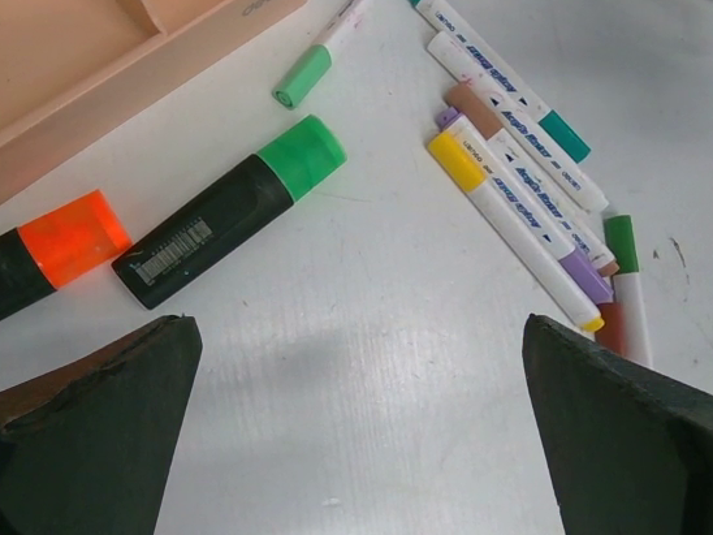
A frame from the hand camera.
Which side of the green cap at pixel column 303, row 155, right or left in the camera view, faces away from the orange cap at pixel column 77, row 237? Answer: right
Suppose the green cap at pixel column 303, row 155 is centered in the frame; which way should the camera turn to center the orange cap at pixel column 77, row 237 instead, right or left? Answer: left
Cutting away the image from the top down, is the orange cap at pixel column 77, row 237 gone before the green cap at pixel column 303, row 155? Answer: no
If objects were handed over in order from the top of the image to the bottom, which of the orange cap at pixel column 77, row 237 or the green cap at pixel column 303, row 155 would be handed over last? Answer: the orange cap
